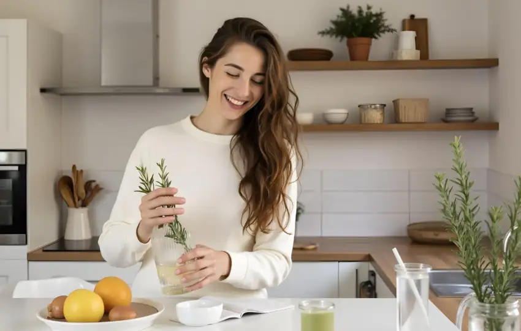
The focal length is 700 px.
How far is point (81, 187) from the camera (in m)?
3.787
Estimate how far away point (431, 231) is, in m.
3.570
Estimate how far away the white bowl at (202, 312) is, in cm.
148.1
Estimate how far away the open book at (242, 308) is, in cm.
163.7
